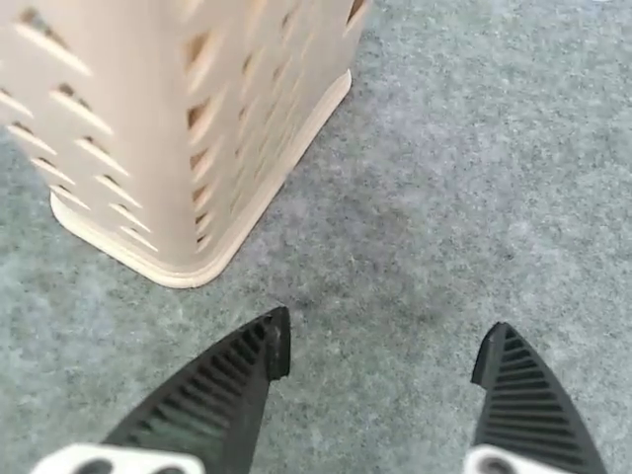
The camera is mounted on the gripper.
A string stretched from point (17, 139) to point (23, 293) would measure 2.1 in.
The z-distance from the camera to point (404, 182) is 7.3 in.
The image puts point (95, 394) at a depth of 5.4 in.
